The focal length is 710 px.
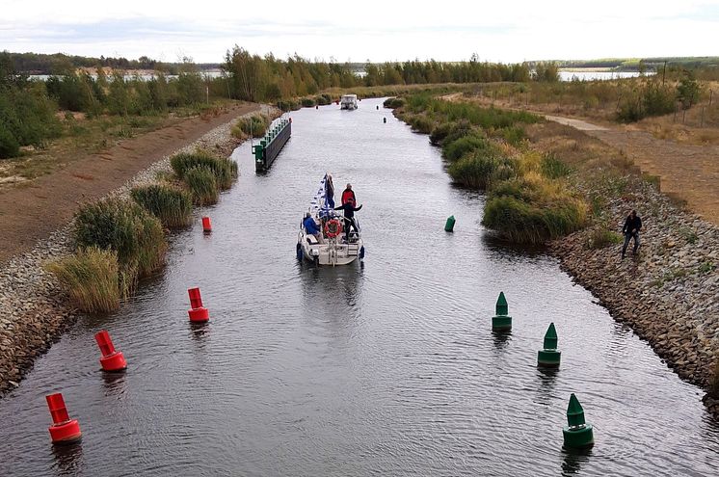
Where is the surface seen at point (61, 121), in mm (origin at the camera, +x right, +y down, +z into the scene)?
(-22198, -8678, 53188)

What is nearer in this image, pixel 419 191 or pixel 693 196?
pixel 693 196

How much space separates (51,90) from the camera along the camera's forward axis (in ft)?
222

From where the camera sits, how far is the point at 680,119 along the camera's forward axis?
5272cm

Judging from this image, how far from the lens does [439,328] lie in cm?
1870

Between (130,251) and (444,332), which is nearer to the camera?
(444,332)

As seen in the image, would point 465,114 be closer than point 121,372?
No

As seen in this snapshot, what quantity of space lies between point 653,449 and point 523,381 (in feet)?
10.7

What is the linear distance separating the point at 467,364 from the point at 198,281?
9853 millimetres

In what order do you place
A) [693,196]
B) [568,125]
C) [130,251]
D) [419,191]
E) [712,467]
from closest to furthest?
[712,467], [130,251], [693,196], [419,191], [568,125]

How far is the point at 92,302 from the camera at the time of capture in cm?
1955

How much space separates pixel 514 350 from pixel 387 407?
4.19m

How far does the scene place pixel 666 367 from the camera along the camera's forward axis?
16328mm

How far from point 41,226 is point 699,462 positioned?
2174cm

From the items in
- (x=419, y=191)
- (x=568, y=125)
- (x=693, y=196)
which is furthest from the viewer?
(x=568, y=125)

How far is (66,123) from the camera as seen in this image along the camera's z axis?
53.0 m

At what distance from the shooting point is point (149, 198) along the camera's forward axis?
2900 centimetres

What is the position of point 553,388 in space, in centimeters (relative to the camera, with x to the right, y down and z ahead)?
(417, 323, 1536)

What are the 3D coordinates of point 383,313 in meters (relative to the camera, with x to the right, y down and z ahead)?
(0.66, 2.09, 19.89)

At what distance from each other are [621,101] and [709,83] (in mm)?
15363

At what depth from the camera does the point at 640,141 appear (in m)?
43.8

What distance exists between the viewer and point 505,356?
55.7 feet

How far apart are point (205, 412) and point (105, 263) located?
736 centimetres
